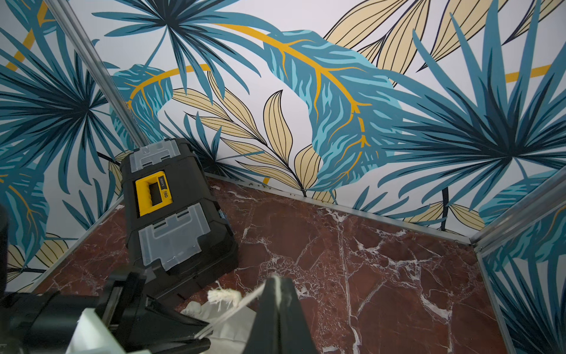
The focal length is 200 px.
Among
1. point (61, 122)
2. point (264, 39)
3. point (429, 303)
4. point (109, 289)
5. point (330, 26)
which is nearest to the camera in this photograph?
point (109, 289)

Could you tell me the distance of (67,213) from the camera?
617mm

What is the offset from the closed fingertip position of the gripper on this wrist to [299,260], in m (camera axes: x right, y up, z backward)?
(0.059, -0.176, -0.461)

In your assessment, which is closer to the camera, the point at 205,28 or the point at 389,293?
the point at 205,28

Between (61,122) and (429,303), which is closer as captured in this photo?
(429,303)

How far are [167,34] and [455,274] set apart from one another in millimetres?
934

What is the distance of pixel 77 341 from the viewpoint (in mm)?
133

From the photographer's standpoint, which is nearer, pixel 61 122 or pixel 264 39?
pixel 264 39

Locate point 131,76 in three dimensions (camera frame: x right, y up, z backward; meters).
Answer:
(-0.448, 0.277, -0.608)

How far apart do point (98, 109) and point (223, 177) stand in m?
0.445

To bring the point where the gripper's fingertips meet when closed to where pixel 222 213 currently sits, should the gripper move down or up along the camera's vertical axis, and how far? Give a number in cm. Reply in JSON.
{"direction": "down", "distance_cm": 4.1}

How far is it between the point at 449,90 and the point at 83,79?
0.948 metres

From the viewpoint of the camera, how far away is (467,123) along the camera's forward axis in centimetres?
42.0

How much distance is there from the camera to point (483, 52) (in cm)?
34.3

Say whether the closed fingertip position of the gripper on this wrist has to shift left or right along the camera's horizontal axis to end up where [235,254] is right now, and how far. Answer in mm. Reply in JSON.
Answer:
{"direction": "left", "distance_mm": 102}

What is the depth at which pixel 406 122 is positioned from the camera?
17.94 inches

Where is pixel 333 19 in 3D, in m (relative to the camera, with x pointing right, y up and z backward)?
(0.105, 0.272, -0.377)

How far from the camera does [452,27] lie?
33.5cm

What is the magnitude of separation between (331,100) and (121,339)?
495 mm

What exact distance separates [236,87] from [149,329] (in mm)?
494

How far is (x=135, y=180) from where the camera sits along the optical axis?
0.518 meters

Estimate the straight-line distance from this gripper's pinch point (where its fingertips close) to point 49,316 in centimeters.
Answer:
17.9

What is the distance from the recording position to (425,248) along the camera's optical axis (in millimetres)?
572

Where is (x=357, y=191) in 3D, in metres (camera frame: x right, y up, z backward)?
(0.253, -0.051, -0.631)

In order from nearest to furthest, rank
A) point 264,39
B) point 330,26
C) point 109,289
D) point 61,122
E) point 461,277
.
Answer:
1. point 109,289
2. point 330,26
3. point 264,39
4. point 461,277
5. point 61,122

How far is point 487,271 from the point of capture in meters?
0.573

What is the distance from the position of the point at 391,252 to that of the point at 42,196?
3.260ft
